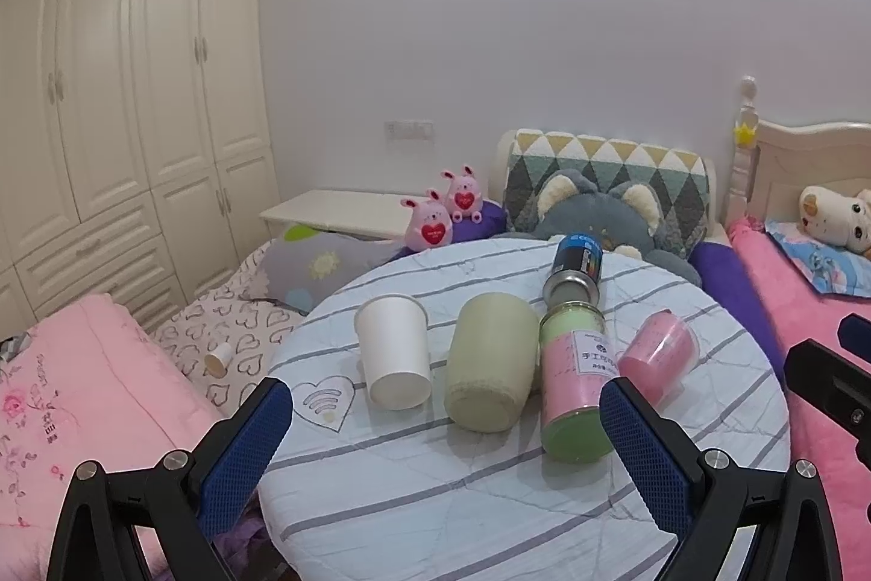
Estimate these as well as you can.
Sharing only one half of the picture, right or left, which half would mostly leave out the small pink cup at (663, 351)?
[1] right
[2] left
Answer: [2]
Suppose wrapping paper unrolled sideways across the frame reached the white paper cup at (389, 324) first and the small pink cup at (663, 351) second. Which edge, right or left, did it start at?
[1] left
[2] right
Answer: [1]
